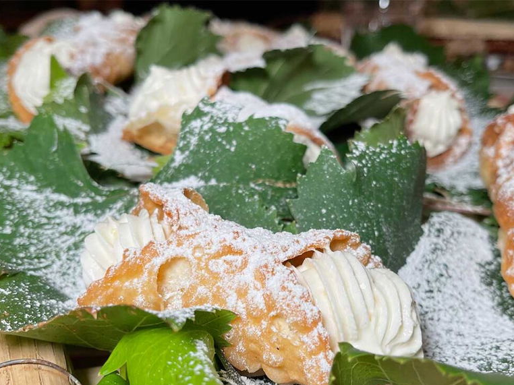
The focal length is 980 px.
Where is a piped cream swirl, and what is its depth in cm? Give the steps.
Position in the image: (363, 304)
Opposite edges: (305, 259), (421, 350)
Size in pixels = √((421 − 305)² + (350 − 259)²) = 147 px
Physical size ≈ 4.8 cm
Depth = focal length × physical size ÷ size in pixels = 980 × 4.8 ÷ 147 = 32.0 cm
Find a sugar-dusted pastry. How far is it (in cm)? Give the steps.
Position in the image: (253, 286)
Opposite edges: (88, 238), (420, 335)
Size in pixels = √((420 − 88)² + (335 − 238)²) = 346 px
Physical size ≈ 11.2 cm
Depth = focal length × physical size ÷ size in pixels = 980 × 11.2 ÷ 346 = 31.7 cm
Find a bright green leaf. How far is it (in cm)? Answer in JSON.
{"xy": [179, 383], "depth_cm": 28.5}
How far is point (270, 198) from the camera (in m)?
0.39
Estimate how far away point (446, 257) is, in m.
0.40
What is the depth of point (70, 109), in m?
0.44
